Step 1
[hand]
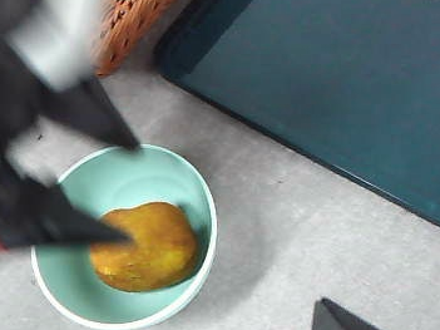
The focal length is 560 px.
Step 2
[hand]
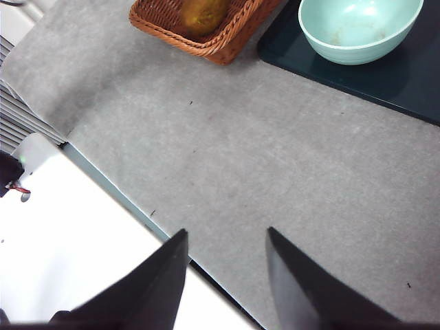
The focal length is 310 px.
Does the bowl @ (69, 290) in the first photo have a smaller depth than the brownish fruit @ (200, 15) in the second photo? Yes
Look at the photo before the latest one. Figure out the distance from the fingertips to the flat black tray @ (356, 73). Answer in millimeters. 333 mm
